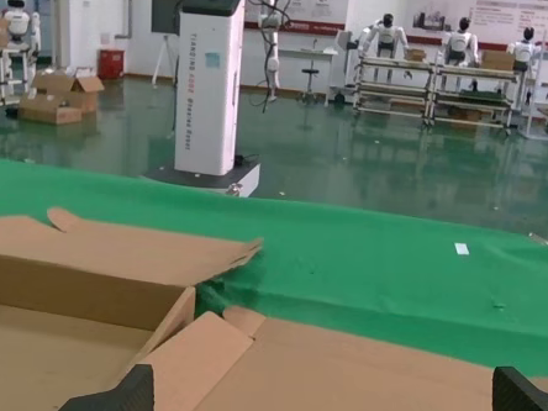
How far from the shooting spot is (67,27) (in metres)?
6.10

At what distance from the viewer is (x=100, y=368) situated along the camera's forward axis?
419 mm

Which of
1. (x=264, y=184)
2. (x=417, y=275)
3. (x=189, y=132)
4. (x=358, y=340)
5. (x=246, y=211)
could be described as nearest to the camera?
(x=358, y=340)

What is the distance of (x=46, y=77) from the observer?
15.687 feet

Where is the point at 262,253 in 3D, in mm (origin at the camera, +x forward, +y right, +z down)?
(644, -15, 63)

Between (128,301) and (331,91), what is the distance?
20.022 feet

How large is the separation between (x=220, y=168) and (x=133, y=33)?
504.0 centimetres

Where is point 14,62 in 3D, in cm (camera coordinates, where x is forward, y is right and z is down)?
(504.0, -273.3, -150.8)

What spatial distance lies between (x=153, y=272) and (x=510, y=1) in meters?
6.57

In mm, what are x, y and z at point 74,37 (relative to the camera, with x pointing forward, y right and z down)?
(6206, -2592, -2185)

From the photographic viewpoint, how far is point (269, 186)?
11.100 feet

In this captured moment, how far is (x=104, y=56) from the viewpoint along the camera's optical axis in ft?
21.76

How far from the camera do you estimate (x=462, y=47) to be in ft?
17.95

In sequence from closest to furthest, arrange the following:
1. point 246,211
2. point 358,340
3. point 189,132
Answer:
point 358,340 < point 246,211 < point 189,132

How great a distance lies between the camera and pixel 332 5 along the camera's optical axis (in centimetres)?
613.9

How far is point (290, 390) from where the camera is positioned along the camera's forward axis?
0.40m

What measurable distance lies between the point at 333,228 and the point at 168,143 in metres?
3.75

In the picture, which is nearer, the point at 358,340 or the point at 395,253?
the point at 358,340

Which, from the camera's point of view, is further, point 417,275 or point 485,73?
point 485,73

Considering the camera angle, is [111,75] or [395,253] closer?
[395,253]

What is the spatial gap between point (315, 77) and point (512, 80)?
2418 millimetres

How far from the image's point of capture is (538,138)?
5.38m

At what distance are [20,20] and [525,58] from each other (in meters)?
5.35
